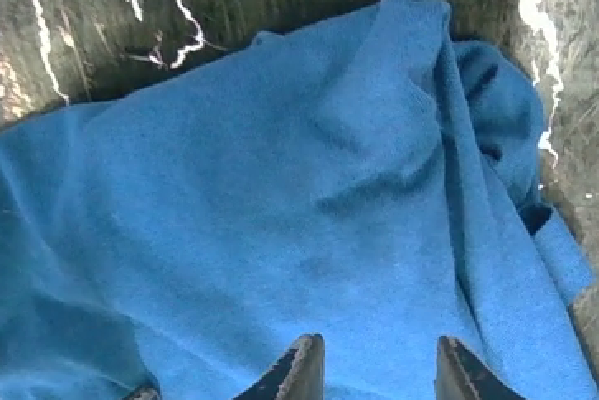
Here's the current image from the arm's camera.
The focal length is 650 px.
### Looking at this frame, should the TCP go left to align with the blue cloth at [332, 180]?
Yes.

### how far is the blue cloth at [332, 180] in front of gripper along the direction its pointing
About 42 mm.

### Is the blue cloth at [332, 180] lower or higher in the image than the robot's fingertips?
Higher.

